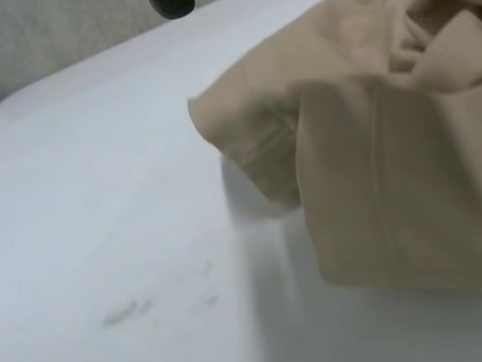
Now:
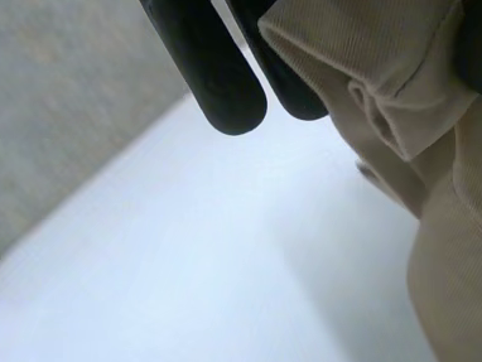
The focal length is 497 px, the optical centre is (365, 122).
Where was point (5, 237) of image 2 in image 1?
[29, 73]
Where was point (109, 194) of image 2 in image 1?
[116, 59]
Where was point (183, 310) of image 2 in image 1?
[129, 132]
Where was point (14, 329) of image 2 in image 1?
[11, 131]
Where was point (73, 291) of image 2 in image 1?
[62, 114]
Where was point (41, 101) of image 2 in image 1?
out of view
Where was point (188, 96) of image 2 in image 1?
[207, 4]
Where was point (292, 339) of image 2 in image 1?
[187, 155]
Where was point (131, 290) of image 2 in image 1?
[101, 118]
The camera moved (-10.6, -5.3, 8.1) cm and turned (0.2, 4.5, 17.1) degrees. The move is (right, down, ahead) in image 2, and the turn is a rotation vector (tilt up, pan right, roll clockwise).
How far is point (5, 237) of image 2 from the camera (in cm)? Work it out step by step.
Same point in image 1: (29, 73)
Lens distortion: too large to triangulate
Estimated depth ~ 59.1 cm
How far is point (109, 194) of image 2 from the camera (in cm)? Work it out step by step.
Same point in image 1: (116, 59)
Lens distortion: small
With the camera's turn undone = (116, 59) rotated by (-0.2, -4.5, -17.1) degrees = (58, 143)
Shift in x = 58 - 109 = -51 px
Pixels from centre = 58 - 365 = -307 px
Depth = (focal length * move right - pixels from centre * move ahead) / shift = (497 * (-10.6) - (-307) * 8.1) / (-51) = (-5268.2 - (-2486.7)) / (-51) = -2781.5 / (-51) = 54.5 cm
